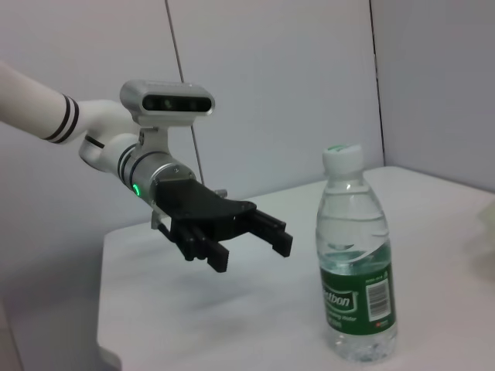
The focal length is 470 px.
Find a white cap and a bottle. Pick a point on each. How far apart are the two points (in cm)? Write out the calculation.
White cap: pixel (343, 160), depth: about 35.6 cm
Bottle: pixel (353, 245), depth: about 36.8 cm
Difference across the image: about 6.7 cm
Depth difference = 36.8 - 35.6 = 1.2 cm
Distance = sqrt(difference across the image^2 + depth difference^2) = sqrt(6.7^2 + 1.2^2) = 6.8 cm
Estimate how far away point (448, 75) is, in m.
0.784
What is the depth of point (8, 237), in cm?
81.4
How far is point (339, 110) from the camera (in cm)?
97.2
